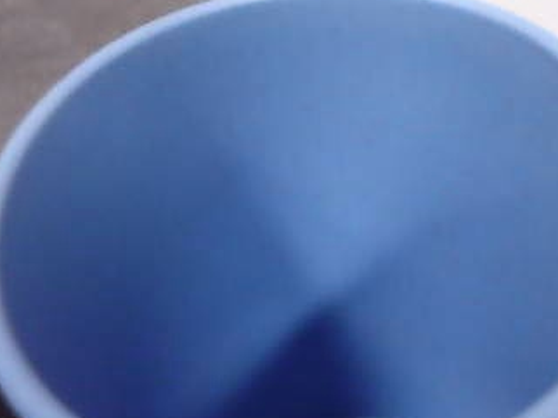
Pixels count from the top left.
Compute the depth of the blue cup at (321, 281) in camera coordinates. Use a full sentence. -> The blue cup at (321, 281) appears at a camera distance of 141 millimetres.
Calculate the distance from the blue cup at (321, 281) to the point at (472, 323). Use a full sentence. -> The point at (472, 323) lies at a distance from the blue cup at (321, 281) of about 28 millimetres.
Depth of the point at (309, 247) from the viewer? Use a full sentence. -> The camera is separated from the point at (309, 247) by 136 millimetres.
